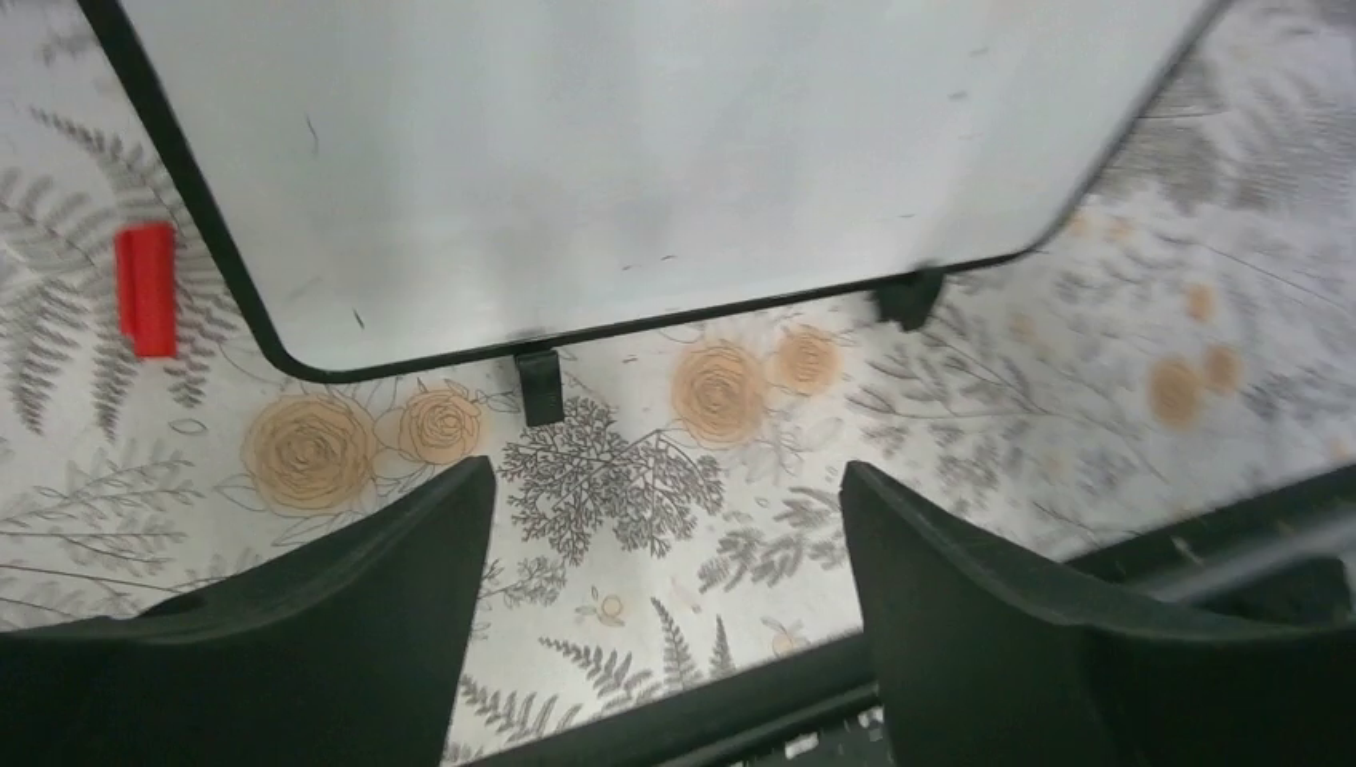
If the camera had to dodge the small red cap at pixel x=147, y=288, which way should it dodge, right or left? right
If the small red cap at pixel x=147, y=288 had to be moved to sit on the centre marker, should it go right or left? right
